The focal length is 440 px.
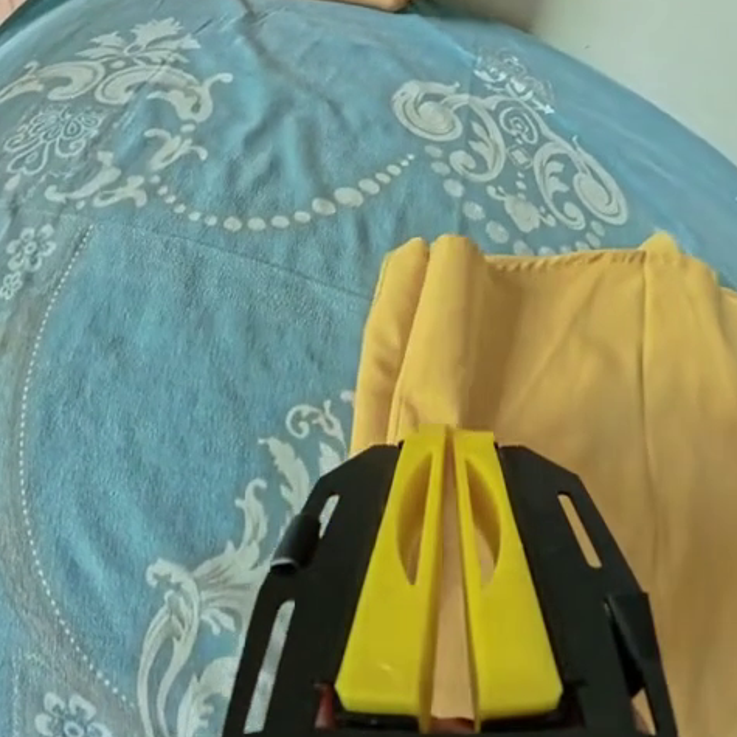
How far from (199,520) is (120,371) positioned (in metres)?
0.10

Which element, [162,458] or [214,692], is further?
[162,458]

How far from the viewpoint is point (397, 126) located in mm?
378

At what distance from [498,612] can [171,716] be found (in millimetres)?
205

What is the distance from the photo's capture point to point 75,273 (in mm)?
258

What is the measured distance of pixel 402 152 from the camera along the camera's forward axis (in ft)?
1.19

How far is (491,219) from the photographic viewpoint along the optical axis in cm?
34.9

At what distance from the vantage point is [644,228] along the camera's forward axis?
1.326ft

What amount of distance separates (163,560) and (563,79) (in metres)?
0.70

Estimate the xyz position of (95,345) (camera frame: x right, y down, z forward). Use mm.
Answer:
(-166, -20, 241)

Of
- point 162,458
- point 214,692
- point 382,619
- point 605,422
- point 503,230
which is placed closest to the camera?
point 382,619

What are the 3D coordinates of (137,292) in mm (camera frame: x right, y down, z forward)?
(-147, -52, 260)

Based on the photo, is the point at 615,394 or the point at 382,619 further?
the point at 615,394

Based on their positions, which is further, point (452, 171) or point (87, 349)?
point (452, 171)

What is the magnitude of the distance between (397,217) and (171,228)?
16.3cm

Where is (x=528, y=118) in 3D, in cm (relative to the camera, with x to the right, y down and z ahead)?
(16.8, -29.3, 43.9)

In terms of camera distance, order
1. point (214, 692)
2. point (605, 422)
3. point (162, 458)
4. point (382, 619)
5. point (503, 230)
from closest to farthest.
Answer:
1. point (382, 619)
2. point (214, 692)
3. point (162, 458)
4. point (605, 422)
5. point (503, 230)

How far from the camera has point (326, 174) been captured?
0.33m

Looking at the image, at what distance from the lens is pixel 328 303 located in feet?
0.93

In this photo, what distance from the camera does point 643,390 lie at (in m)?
0.30

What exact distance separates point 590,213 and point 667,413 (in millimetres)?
216

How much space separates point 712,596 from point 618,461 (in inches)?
5.81

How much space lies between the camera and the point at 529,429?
26.3 cm
